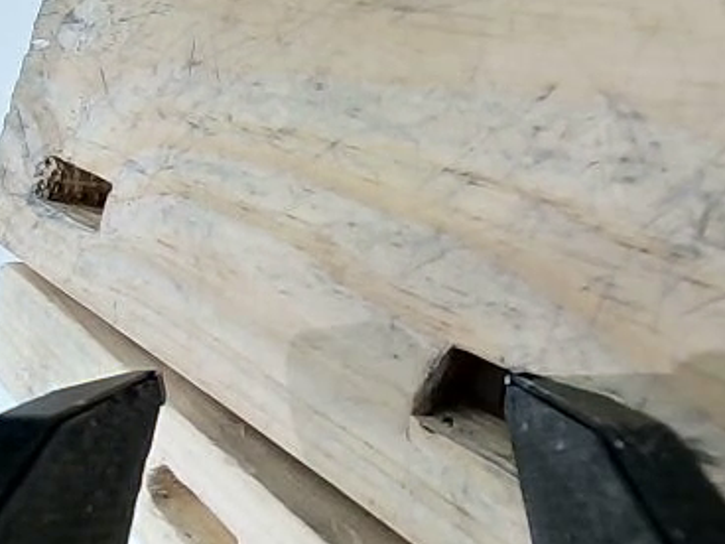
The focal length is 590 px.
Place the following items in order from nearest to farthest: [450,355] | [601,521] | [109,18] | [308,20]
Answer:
[601,521] < [450,355] < [308,20] < [109,18]

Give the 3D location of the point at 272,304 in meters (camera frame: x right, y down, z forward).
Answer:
(-0.019, 0.007, 0.122)

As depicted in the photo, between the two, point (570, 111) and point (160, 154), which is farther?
point (160, 154)

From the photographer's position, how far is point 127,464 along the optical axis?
85mm

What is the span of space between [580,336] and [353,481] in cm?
4.8

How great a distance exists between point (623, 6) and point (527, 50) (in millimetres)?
15

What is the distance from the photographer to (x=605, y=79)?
101 millimetres

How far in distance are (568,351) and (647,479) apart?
37mm

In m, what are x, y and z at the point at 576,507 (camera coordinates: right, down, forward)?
(0.026, 0.029, 0.070)

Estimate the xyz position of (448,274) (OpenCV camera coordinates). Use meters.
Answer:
(0.015, 0.001, 0.109)

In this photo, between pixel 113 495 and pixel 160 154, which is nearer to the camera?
pixel 113 495

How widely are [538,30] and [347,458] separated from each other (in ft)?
0.268

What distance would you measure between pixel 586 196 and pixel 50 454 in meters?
0.086

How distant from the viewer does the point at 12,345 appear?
0.184 metres

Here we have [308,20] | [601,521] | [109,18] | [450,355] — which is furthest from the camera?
[109,18]

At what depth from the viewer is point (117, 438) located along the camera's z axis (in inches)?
3.25

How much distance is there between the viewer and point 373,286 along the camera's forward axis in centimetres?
10.9

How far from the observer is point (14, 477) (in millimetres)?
59

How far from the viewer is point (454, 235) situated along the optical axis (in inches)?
4.40

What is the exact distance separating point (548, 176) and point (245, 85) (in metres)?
0.079

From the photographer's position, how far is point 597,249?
97 mm

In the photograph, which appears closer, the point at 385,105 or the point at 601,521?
the point at 601,521

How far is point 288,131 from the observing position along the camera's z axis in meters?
0.138
